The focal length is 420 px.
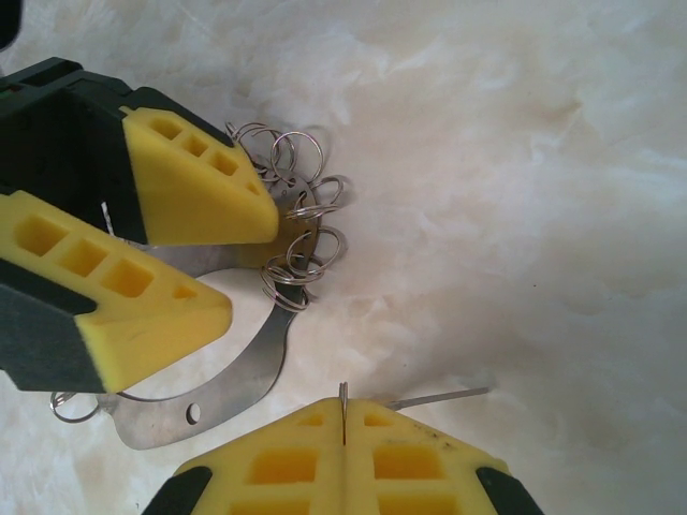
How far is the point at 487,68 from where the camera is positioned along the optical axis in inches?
5.90

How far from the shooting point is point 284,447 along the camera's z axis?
7.1cm

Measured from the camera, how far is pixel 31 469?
0.239 metres

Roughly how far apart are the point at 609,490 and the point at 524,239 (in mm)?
70

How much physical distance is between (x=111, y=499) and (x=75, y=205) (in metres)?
0.141

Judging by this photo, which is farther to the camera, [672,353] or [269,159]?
[269,159]

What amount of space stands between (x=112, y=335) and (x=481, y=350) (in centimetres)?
10.2

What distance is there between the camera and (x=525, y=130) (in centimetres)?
13.8

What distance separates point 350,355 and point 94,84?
5.16 inches

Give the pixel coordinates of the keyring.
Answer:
(252, 376)

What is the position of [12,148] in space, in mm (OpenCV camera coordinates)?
(-99, -34, 125)

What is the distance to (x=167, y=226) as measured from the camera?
169 mm

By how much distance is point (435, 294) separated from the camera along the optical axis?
0.462 feet

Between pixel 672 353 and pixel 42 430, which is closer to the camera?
pixel 672 353

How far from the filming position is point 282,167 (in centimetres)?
19.1

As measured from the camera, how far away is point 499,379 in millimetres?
124

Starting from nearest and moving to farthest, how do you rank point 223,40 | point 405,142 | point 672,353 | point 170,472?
point 672,353
point 405,142
point 170,472
point 223,40

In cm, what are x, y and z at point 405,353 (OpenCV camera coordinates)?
(2.1, 3.1, 14.1)
